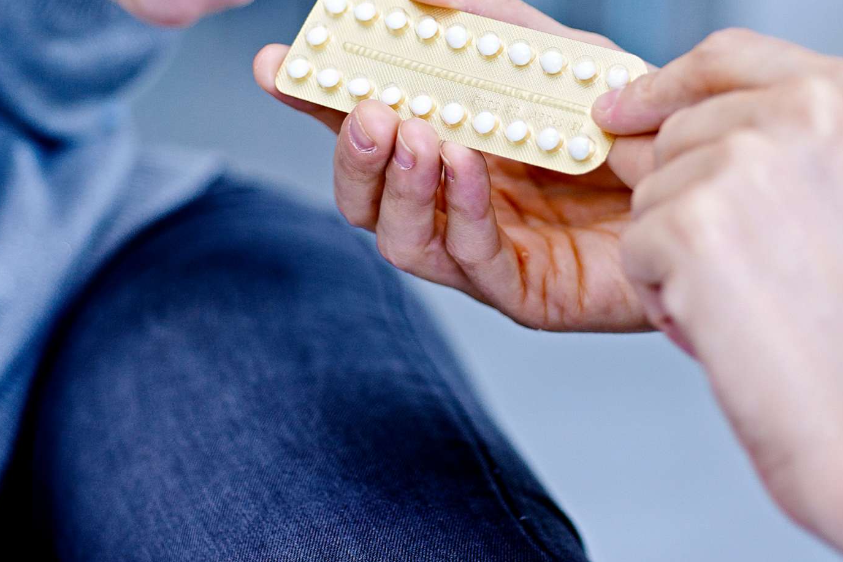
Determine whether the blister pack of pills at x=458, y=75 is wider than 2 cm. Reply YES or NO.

YES

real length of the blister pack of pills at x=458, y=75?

9.5 cm

